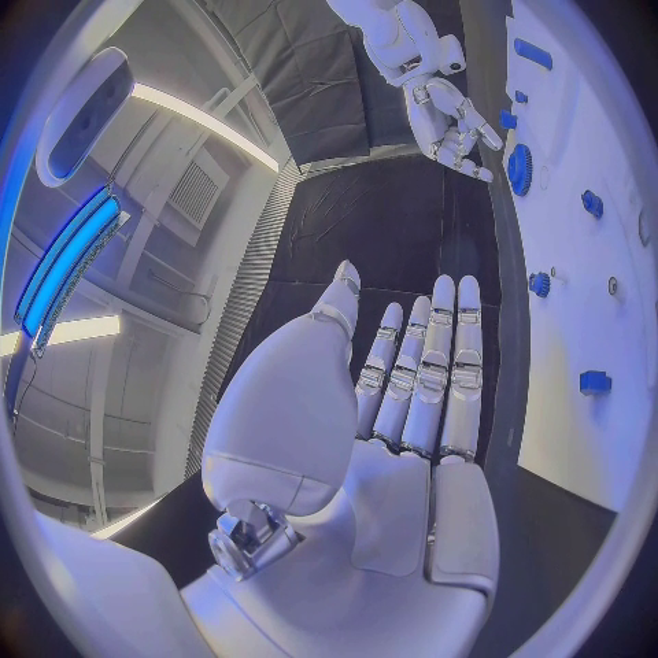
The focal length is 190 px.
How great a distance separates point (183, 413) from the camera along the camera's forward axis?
133.0 cm

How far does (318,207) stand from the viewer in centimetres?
116.2

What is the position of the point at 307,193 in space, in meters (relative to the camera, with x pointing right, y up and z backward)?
(-0.185, 0.833, -1.267)

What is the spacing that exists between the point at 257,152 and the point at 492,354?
2.125 metres

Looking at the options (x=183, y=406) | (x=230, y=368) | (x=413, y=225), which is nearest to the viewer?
(x=413, y=225)

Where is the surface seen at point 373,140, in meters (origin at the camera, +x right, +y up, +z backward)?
(0.284, 1.050, -1.015)

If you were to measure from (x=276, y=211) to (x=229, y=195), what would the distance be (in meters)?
0.970

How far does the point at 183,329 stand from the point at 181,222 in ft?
2.985

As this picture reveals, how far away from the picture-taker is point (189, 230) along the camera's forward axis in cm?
156.2

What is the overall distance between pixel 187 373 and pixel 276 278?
1174mm

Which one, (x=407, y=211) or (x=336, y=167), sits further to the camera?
(x=336, y=167)

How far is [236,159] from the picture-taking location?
5.947 ft

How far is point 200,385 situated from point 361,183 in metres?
1.791

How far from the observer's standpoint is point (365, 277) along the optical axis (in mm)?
866

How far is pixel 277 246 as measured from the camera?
4.258 ft

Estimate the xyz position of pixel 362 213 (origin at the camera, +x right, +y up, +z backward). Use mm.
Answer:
(172, 535, -969)

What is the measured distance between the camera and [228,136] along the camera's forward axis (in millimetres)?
1136

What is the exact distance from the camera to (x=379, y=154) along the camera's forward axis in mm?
1039

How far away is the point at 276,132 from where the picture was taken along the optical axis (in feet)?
6.882

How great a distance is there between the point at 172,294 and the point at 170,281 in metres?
0.106

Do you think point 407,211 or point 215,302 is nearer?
point 407,211

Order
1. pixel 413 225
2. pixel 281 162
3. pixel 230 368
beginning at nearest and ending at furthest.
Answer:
pixel 413 225, pixel 230 368, pixel 281 162

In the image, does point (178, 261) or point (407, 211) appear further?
point (178, 261)
